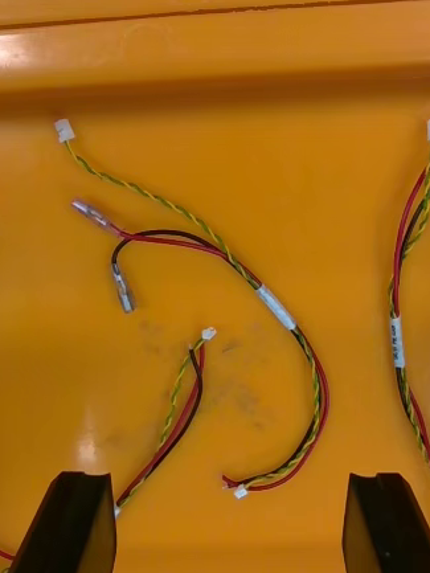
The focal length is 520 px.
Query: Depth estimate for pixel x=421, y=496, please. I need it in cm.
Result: Depth: 26.2 centimeters.
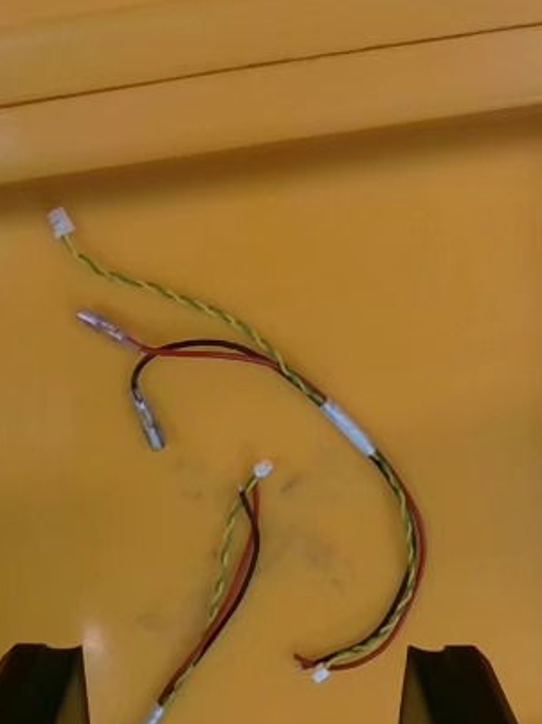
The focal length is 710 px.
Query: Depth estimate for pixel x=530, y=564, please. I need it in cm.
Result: Depth: 25.7 centimeters.
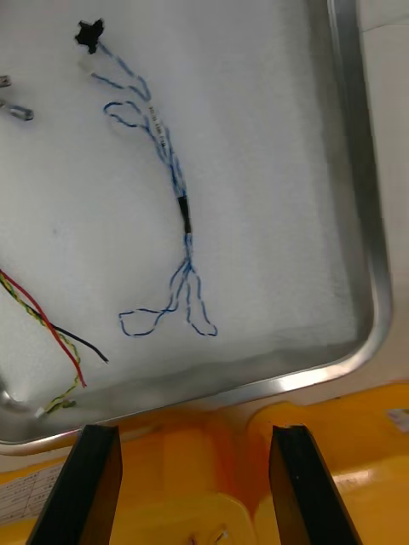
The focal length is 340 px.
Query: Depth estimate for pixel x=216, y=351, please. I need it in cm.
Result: Depth: 21.1 centimeters.
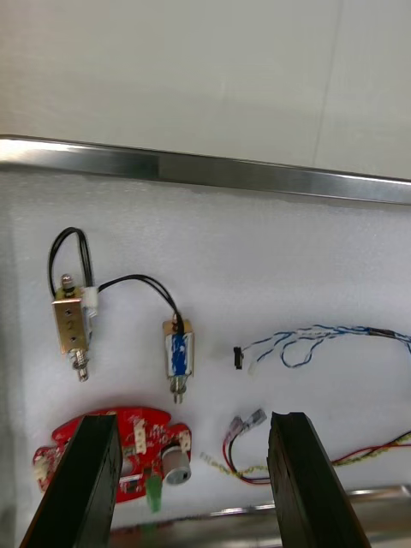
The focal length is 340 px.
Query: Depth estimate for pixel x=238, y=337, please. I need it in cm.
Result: Depth: 20.3 centimeters.
